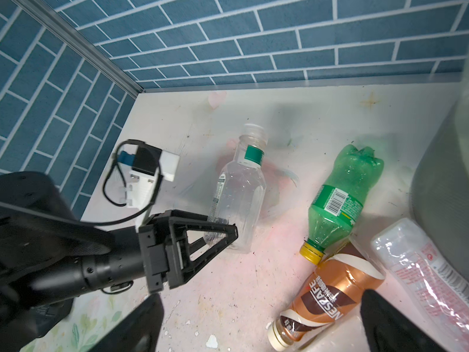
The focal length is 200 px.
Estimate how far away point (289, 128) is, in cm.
38.9
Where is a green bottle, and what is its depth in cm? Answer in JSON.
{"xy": [335, 210], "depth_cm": 25.6}
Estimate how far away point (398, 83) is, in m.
0.347
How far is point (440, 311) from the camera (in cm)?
20.1
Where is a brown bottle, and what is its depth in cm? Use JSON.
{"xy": [330, 293], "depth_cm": 23.1}
